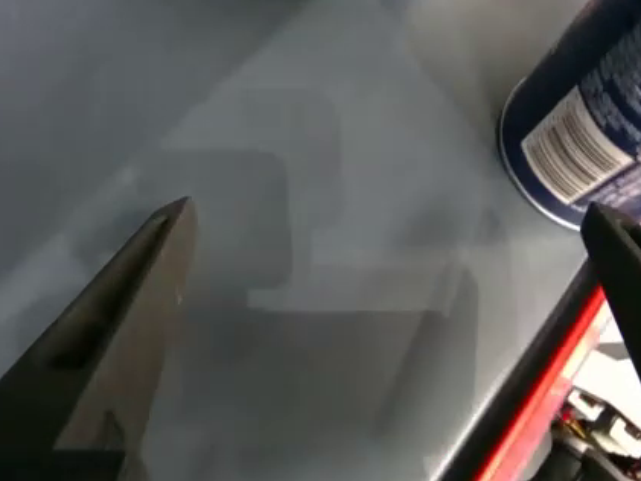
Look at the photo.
[request] Tell me how far into the scene point (x=497, y=434) sits, measured from the camera. Use cm. Tell me briefly.
[reply] Maybe 13.9 centimetres.
[request] Compute the norm of the vector from point (x=61, y=353) to point (x=242, y=344). Use cm. Tell me briefly.
[reply] 6.8 centimetres or so.
[request] Work out how far point (x=61, y=353) is from the camera's viewpoint. Use cm. Tell me briefly.
[reply] 8.2 centimetres.
[request] Under 20 centimetres from the camera, point (x=242, y=344)? Answer yes or no.
[reply] yes
[request] Could you estimate how far point (x=15, y=73) is from the camera, in cm? Tell me briefly.
[reply] It's 17.3 centimetres away.
[request] How far off is point (x=401, y=92) from whoever took this picture, in cm? Tell me briefly.
[reply] The camera is 17.2 centimetres from point (x=401, y=92).
[request] what depth is point (x=591, y=31) at
Use cm. Tell me briefly.
[reply] The depth is 11.8 centimetres.
[request] In this picture, how far from the camera is point (x=14, y=413), in cm? Tell me briefly.
[reply] 7.1 centimetres, roughly.
